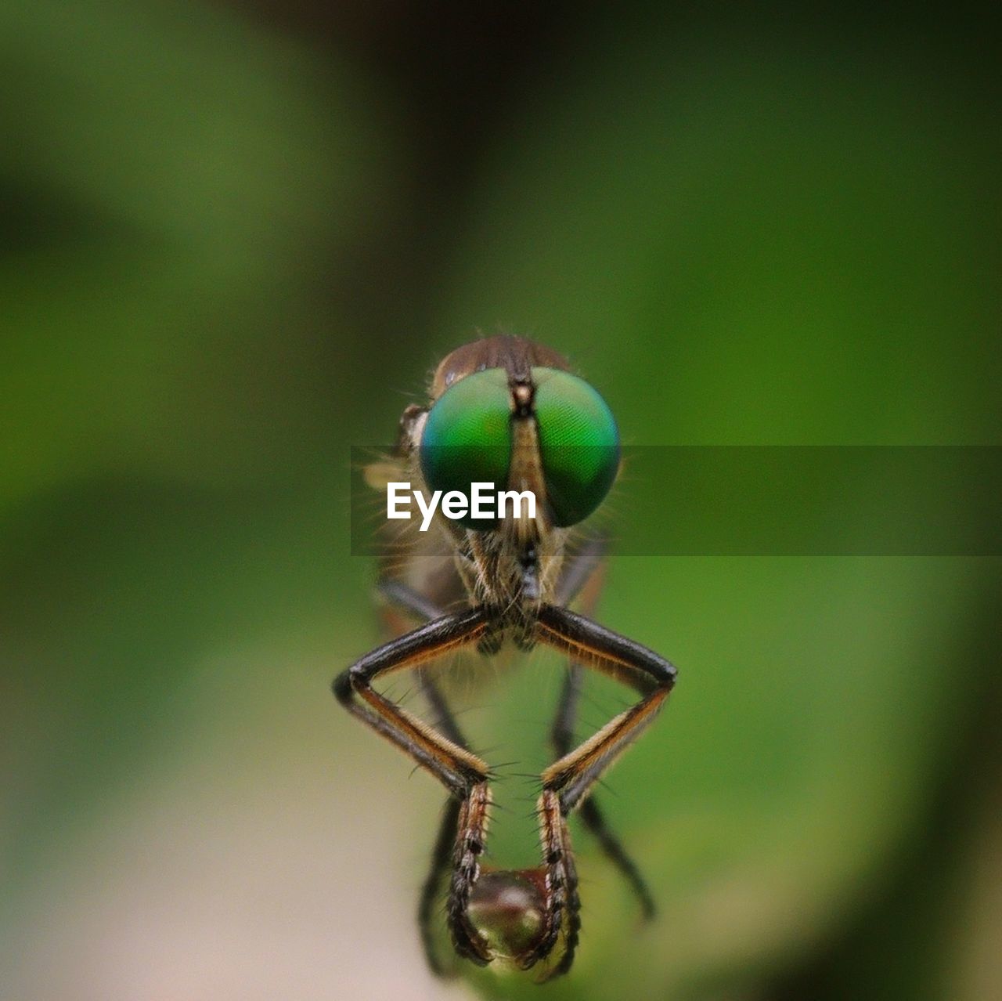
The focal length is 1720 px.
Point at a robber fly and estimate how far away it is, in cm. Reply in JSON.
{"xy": [499, 607], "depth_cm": 2.8}
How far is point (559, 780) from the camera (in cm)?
2.7
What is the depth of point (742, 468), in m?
0.032
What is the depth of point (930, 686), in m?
0.029
